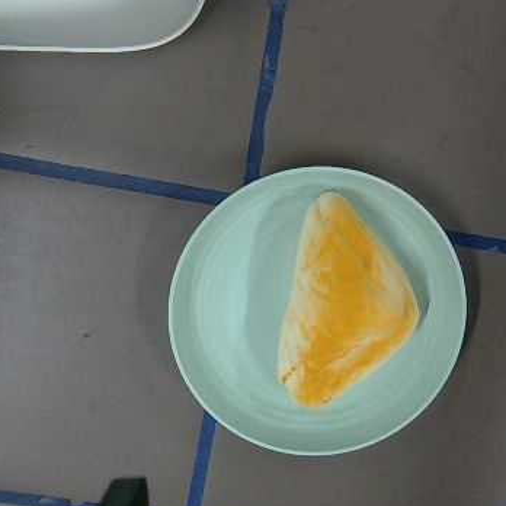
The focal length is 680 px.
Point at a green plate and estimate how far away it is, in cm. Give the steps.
Position in the image: (230, 288)
Edges: (169, 311), (466, 311)
Size in pixels = 466 − 169 = 297 px
Actual size ≈ 20.0 cm
Depth = focal length × actual size / size in pixels = 680 × 20.0 / 297 = 45.8 cm
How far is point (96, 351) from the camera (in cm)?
46.5
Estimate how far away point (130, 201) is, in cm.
45.0
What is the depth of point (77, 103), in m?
0.44
